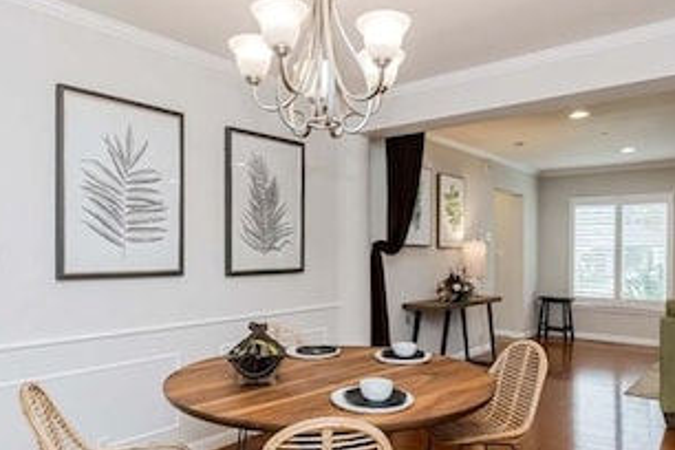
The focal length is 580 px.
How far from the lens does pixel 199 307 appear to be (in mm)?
3471

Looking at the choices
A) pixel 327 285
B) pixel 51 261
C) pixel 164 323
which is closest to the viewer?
pixel 51 261

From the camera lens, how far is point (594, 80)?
3392mm

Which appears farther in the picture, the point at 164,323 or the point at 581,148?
the point at 581,148

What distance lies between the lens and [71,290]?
9.36 feet

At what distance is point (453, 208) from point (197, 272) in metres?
3.74

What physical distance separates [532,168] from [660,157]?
1.59 m

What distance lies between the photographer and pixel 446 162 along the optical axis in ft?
21.1

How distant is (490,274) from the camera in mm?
7633

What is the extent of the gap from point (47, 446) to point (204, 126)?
2208mm

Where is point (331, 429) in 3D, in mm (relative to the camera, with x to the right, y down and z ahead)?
(-18, 542, 1508)

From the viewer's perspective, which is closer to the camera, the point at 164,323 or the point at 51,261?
the point at 51,261

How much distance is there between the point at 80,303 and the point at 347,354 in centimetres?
139

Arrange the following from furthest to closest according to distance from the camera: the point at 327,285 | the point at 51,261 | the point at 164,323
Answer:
1. the point at 327,285
2. the point at 164,323
3. the point at 51,261

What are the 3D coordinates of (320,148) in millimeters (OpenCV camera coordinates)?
(-136, -556, 4349)

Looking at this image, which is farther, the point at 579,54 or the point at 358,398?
the point at 579,54

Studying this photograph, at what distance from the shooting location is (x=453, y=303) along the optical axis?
5828 millimetres

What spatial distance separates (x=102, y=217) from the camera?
2964 millimetres

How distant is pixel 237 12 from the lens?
2.94m

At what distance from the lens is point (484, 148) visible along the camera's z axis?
6899mm

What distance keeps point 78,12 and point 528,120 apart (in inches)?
157

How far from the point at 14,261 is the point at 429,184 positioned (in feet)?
14.0

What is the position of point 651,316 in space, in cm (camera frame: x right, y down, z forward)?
(407, 121, 770)
